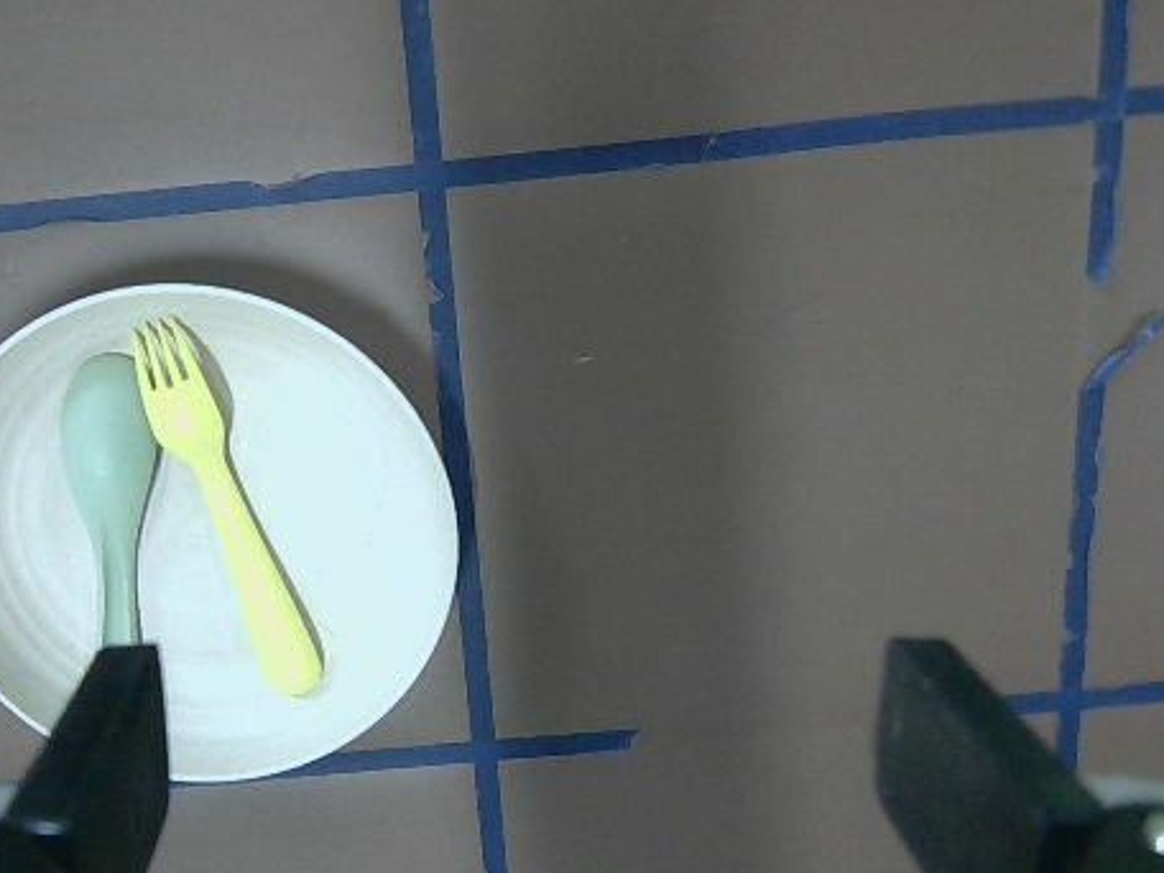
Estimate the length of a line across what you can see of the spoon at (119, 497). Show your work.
True span ≈ 2.8 cm
Edges: (77, 507), (152, 491)
Span in the image = sqrt((152 - 77)^2 + (507 - 491)^2) = 77 px
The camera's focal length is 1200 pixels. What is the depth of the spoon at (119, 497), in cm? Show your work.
Depth = focal length * true span / span in the image = 1200 * 2.8 / 77 = 43.6 cm
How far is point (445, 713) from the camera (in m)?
0.491
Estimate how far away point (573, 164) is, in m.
0.426
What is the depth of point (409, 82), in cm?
41.9
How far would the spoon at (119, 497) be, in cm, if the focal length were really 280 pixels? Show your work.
Depth = focal length * true span / span in the image = 280 * 2.8 / 77 = 10.2 cm
